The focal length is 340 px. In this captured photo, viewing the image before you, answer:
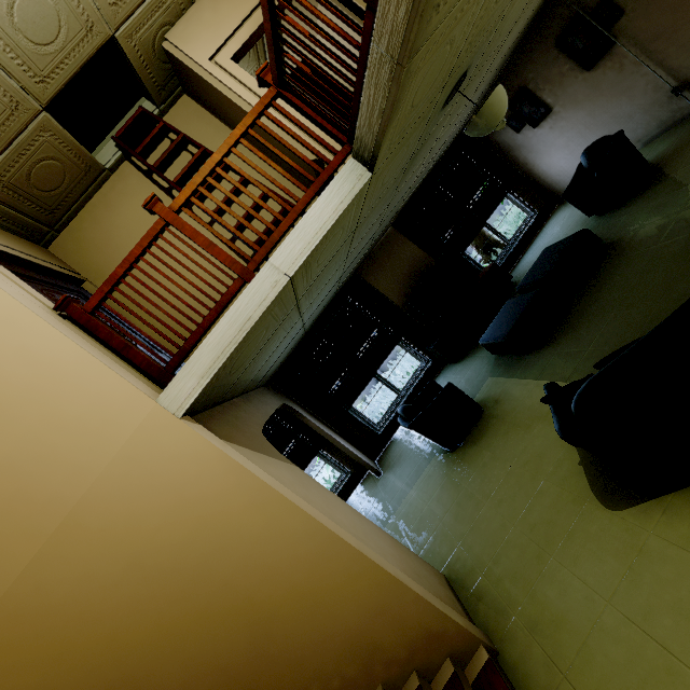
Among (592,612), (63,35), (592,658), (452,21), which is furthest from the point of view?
(63,35)

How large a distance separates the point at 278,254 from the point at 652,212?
496 centimetres

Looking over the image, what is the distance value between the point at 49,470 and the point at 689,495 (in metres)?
4.03

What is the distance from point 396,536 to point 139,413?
3.79 meters

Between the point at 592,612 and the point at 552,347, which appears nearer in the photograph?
the point at 592,612

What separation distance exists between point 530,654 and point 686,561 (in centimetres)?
114

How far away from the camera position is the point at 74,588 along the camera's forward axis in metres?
2.24

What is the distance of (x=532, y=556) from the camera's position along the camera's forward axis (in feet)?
8.96

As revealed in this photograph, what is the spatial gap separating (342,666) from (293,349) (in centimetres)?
526

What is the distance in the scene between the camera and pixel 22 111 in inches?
124

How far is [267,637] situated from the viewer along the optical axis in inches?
91.5

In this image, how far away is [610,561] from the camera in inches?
87.7

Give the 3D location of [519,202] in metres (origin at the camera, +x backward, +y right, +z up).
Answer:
(-7.99, 4.03, 3.31)

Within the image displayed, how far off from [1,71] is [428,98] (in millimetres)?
3495

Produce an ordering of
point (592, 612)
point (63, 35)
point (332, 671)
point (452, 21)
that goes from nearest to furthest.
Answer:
point (452, 21) → point (592, 612) → point (332, 671) → point (63, 35)

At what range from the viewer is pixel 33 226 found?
156 inches

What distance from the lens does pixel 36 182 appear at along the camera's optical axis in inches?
144

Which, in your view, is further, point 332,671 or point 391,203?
point 391,203

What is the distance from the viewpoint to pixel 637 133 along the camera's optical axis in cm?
590

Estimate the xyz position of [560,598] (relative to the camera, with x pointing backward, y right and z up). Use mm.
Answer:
(-2346, 1462, -1726)

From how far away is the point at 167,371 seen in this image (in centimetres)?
262

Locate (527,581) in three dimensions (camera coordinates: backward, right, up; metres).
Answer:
(-2.63, 1.39, -1.80)
